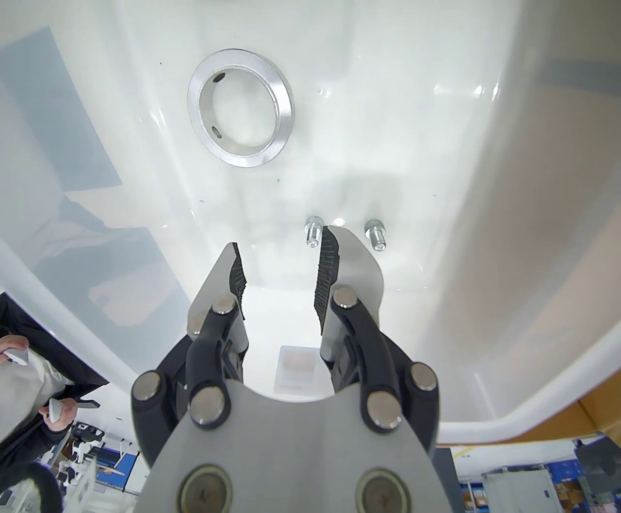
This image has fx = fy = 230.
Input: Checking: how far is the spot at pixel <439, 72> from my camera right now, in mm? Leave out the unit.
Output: 98
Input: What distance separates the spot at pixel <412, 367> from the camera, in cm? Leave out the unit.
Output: 7.0
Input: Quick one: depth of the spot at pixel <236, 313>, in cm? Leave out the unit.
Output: 8.6
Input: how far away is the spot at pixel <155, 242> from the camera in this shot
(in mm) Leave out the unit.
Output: 177
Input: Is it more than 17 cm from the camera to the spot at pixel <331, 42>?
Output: No
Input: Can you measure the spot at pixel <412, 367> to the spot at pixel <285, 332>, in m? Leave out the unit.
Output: 0.112
